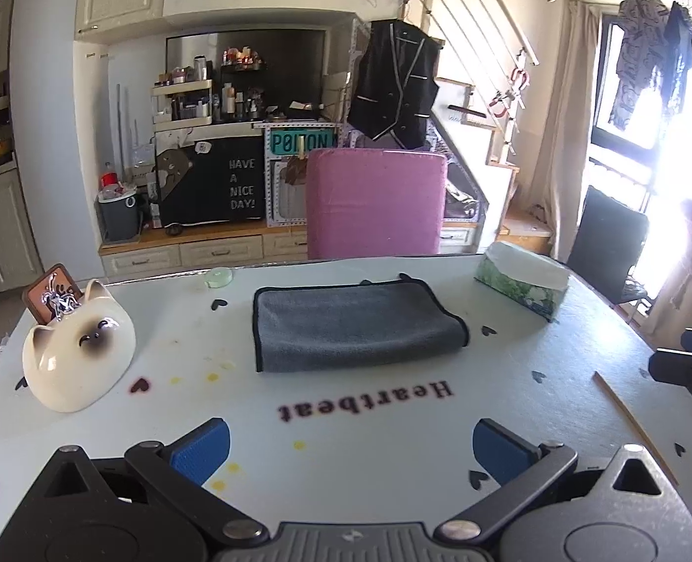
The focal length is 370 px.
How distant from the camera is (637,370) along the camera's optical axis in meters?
0.49

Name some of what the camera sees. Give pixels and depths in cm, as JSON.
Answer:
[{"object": "bench", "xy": [575, 351], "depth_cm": 52.8}, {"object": "towel", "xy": [357, 326], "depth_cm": 52.5}, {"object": "cat-shaped dish", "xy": [78, 359], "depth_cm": 34.3}, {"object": "tissue pack", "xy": [526, 277], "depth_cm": 60.3}]

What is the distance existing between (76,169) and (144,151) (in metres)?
0.56

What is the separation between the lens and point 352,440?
1.216ft

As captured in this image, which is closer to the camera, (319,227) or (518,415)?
(518,415)

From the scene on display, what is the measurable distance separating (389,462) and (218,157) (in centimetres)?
184.9

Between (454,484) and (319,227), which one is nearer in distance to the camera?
(454,484)

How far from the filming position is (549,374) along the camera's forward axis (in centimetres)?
47.6

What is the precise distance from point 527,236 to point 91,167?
9.536 ft

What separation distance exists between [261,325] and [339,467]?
228 millimetres

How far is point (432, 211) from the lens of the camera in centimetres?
199.1

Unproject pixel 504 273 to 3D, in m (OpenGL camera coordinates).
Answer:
(0.281, 0.020, -0.616)

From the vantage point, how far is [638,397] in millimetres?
435

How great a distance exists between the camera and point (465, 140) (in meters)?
2.04

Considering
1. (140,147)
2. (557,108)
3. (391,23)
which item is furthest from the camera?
(557,108)

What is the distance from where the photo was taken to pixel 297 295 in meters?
0.58

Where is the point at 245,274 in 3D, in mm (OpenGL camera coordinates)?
(-180, 15, -651)

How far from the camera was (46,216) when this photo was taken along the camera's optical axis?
1559mm
